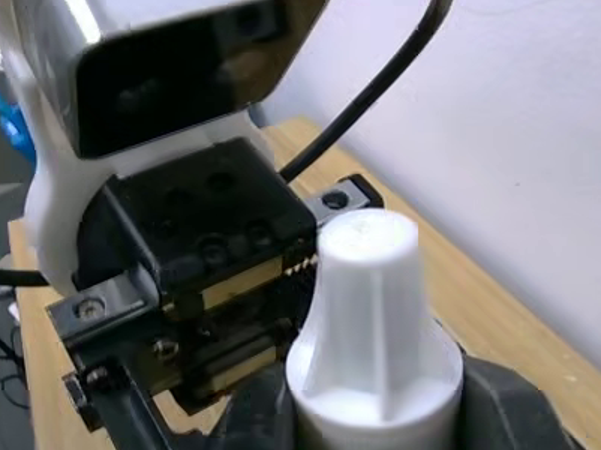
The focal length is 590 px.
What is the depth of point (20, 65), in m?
0.107
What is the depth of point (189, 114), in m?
0.102
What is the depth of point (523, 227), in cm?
37.4
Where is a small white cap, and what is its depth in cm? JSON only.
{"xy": [373, 369], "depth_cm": 7.8}
